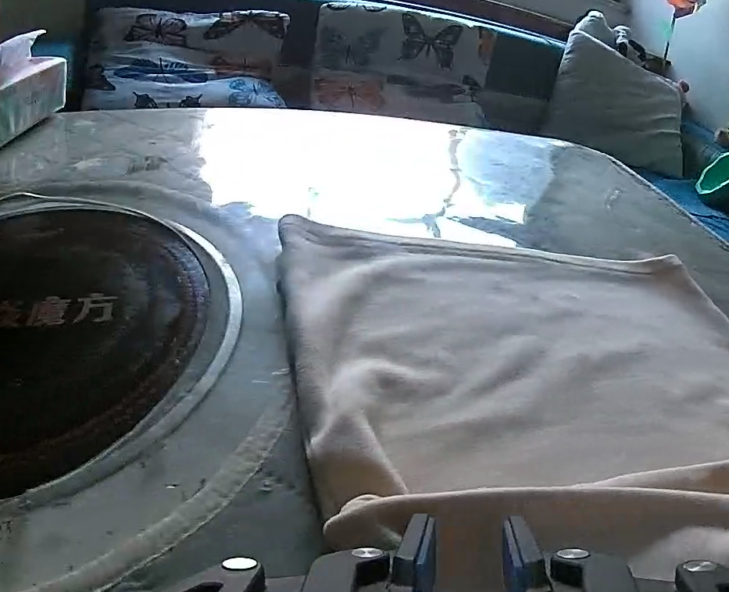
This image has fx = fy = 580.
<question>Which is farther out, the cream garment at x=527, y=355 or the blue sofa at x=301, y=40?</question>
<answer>blue sofa</answer>
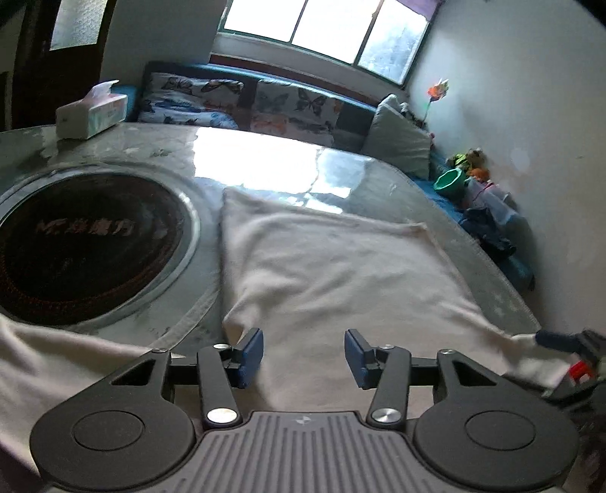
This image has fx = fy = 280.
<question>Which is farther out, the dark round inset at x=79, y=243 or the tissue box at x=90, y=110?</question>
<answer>tissue box</answer>
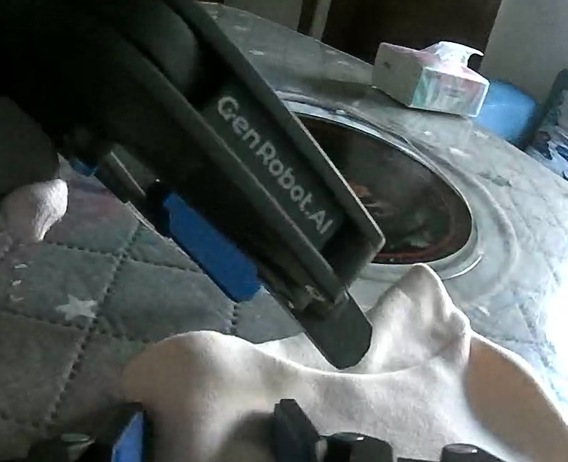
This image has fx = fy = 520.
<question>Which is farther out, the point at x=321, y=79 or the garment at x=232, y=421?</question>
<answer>point at x=321, y=79</answer>
